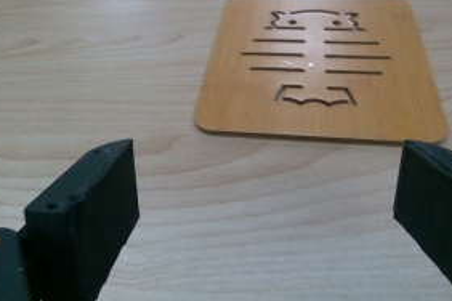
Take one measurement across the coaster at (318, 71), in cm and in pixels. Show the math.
Real span ~ 13.9 cm
Edges: (208, 65), (429, 70)
Span in the image = sqrt((429 - 208)**2 + (70 - 65)**2) = 221 px
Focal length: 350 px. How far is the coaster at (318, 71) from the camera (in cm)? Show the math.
Depth = focal length * real span / span in the image = 350 * 13.9 / 221 = 22.0 cm
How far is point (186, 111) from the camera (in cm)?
21.3
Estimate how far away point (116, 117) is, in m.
0.21
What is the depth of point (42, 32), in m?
0.28
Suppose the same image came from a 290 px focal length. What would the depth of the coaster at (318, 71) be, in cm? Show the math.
Depth = focal length * real span / span in the image = 290 * 13.9 / 221 = 18.2 cm
